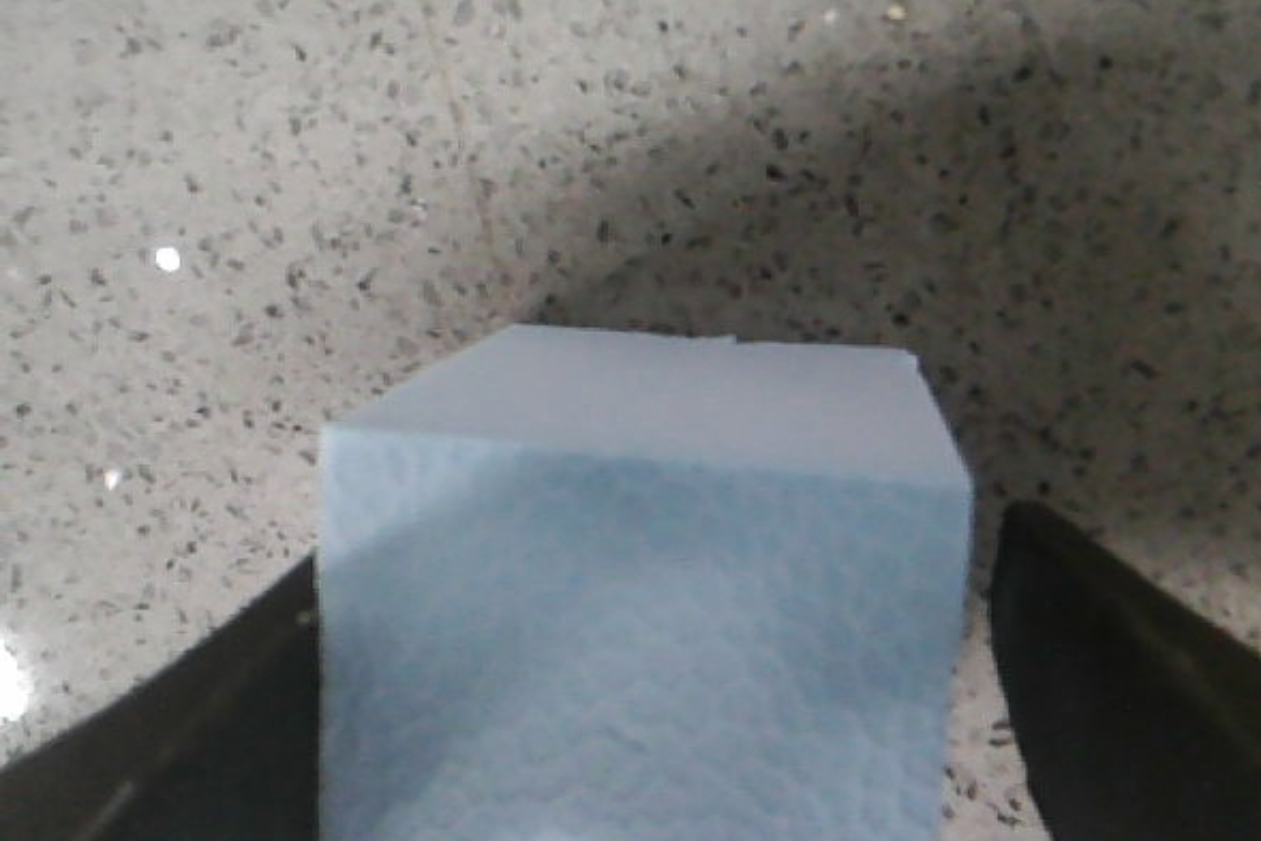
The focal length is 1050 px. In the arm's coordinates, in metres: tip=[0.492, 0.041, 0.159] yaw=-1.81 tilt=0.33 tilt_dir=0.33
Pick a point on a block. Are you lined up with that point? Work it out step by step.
Block: pixel (645, 617)
Spot straight below the gripper: (705, 600)
Gap right in the picture ≈ -0.002 m
Gap up in the picture ≈ 0.006 m
Picture right, in the arm's axes = (cos(yaw), sin(yaw)) = (cos(-1.81), sin(-1.81)) = (-0.237, -0.972)
Picture up, in the arm's axes = (-sin(yaw), cos(yaw)) = (0.972, -0.237)
Move = gap right × picture right + gap up × picture up = -0.002 × (-0.237, -0.972) + 0.006 × (0.972, -0.237) = (0.006, 0.001) m
Goal = tip + move = (0.492, 0.041) + (0.006, 0.001) = (0.498, 0.042) m
Length of the move = √(0.006² + 0.001²) = 0.006 m
Lined up (within 0.02 m)? 0.006 < 0.02, so yes
